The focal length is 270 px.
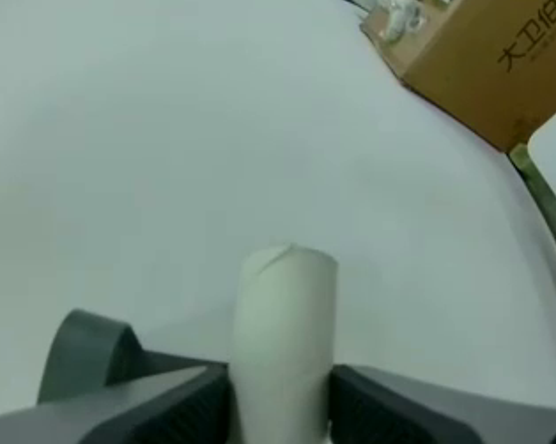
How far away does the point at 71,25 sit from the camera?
0.311 meters

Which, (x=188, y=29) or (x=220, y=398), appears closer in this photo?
(x=220, y=398)

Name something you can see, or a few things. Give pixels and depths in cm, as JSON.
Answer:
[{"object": "old roll", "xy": [284, 351], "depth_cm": 10.1}]

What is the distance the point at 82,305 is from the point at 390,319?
0.260 m

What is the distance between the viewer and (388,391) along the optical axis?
7.7 cm

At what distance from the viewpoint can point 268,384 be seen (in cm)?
9.8

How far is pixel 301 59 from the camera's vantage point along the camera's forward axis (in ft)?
1.520

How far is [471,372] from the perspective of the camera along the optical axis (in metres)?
0.237

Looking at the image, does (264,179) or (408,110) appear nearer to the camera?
(264,179)

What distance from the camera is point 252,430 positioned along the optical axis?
0.312 ft

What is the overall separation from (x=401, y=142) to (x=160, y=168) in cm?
39.0

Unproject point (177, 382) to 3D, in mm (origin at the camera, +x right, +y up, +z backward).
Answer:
(-38, -61, -88)

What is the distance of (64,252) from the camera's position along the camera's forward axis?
16.7cm

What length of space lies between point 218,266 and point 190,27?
1.432 feet

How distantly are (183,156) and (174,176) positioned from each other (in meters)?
0.027

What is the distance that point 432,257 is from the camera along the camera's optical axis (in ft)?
1.019

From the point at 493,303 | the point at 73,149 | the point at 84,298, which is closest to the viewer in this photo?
the point at 84,298

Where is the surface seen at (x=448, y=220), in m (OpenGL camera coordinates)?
(0.262, 0.005, -0.368)
